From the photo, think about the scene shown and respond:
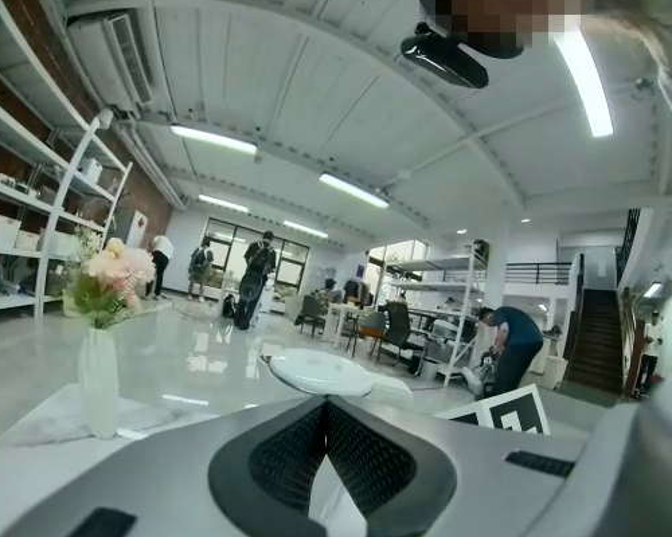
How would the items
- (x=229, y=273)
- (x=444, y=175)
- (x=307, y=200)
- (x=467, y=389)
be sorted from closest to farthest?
(x=467, y=389) → (x=444, y=175) → (x=229, y=273) → (x=307, y=200)

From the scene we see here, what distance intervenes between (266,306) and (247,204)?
9.003 ft

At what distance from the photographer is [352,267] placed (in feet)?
18.887

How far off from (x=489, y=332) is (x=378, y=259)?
145.52 inches

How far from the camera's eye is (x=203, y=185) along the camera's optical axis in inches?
162.54

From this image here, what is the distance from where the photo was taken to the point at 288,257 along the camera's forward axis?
5.287 meters

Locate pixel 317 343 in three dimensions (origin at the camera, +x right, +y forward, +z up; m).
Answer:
(-0.324, 3.471, -1.331)

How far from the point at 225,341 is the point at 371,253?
4444 millimetres

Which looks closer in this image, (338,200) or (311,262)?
(338,200)

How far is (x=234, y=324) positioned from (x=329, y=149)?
10.460 feet

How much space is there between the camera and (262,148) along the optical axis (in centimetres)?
278.9

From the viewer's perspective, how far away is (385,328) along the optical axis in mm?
2960

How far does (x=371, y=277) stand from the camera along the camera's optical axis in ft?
18.848

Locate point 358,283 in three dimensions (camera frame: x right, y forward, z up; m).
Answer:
(0.604, 5.506, -0.416)

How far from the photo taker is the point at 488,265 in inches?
110.24

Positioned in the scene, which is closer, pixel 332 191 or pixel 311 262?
pixel 332 191

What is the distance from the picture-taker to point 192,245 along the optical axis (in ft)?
15.968

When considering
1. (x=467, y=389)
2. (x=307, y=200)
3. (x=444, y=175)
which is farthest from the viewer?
(x=307, y=200)

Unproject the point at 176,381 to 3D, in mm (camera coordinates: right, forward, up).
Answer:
(-1188, 1131, -808)

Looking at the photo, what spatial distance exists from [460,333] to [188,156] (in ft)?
18.392

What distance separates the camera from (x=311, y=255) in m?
5.437

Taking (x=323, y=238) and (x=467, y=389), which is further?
(x=323, y=238)

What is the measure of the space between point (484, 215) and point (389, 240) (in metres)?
2.583
